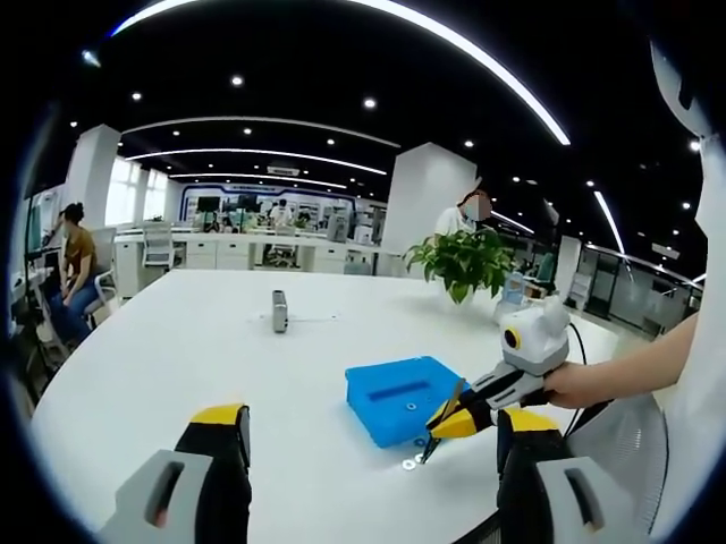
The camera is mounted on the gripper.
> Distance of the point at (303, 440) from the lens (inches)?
9.6 inches
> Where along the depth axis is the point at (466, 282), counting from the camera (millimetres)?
744 millimetres
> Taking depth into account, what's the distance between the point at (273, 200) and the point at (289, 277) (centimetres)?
484.3 centimetres
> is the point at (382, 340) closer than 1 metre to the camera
yes
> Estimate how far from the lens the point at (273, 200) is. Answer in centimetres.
487.6 centimetres
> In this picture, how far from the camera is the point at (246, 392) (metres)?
0.297 metres
